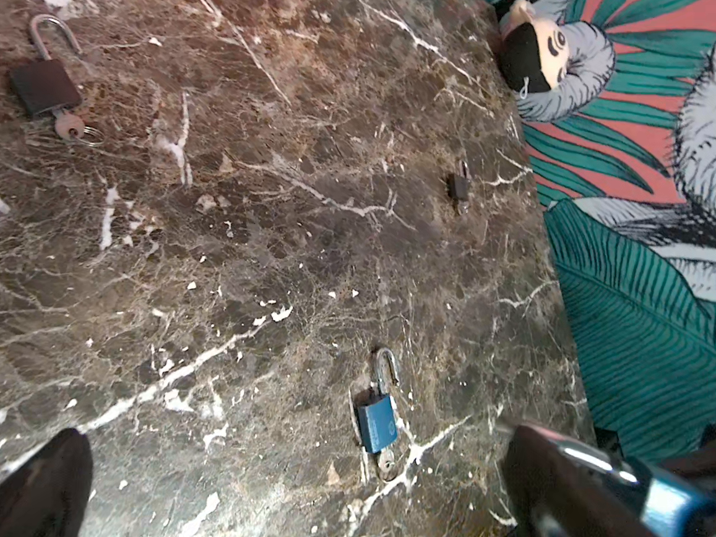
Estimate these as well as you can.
> Relative to the gripper, how far over to the left or right is the key seen at column 69, row 127, in mm?
left: 139
> As viewed from the wrist camera, by how much is the key seen at column 69, row 127 above or below the gripper's line, in mm?
up: 15
